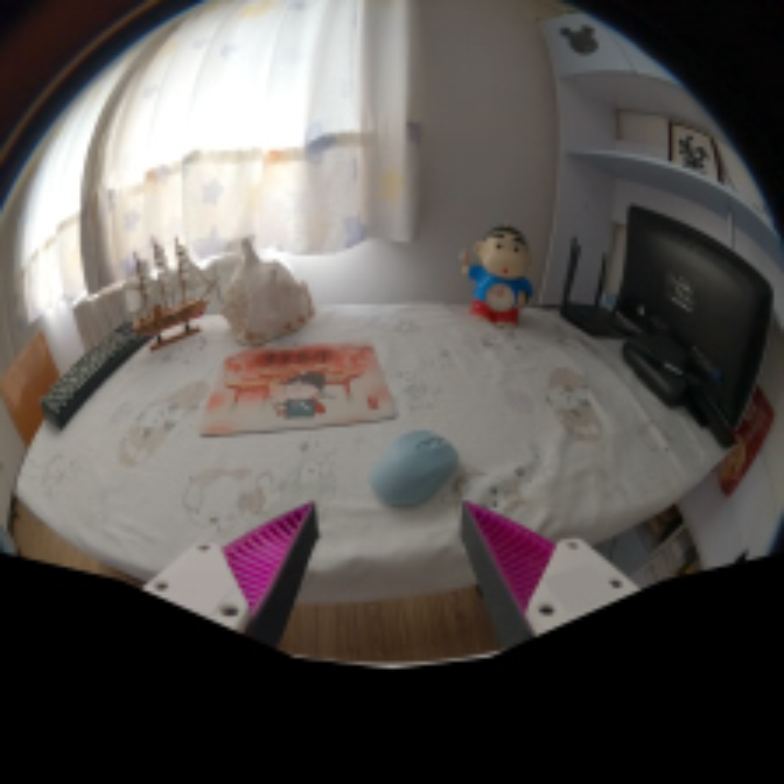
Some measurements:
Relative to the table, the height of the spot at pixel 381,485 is 0.7 inches.
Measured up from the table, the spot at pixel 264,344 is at 0.0 inches.
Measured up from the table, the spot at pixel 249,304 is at 2.8 inches.
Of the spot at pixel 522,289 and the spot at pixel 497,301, the spot at pixel 497,301 is lower.
